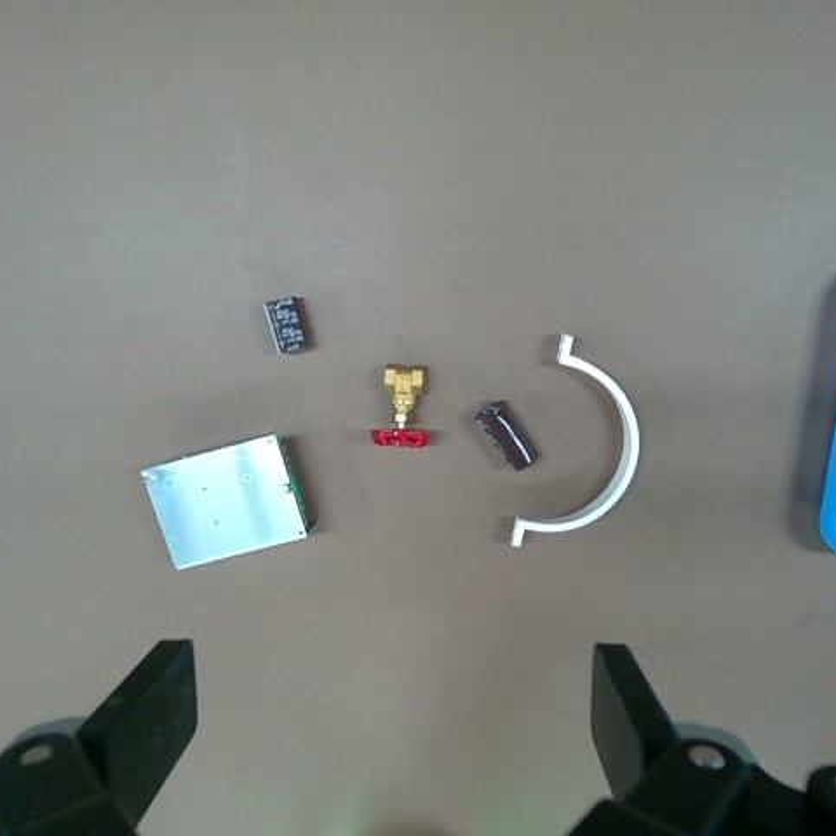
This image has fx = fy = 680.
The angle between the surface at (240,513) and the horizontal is 1°.
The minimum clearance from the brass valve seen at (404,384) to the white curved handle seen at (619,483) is 11.4 centimeters.
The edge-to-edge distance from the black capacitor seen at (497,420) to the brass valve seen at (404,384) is 5.4 centimeters.
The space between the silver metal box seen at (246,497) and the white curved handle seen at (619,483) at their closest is 18.4 centimeters.
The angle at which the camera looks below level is 80°.
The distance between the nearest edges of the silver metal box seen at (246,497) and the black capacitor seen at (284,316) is 7.1 centimeters.
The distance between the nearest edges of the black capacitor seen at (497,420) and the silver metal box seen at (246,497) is 17.1 centimeters.
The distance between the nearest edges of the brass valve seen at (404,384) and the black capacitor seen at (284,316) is 7.2 centimeters.
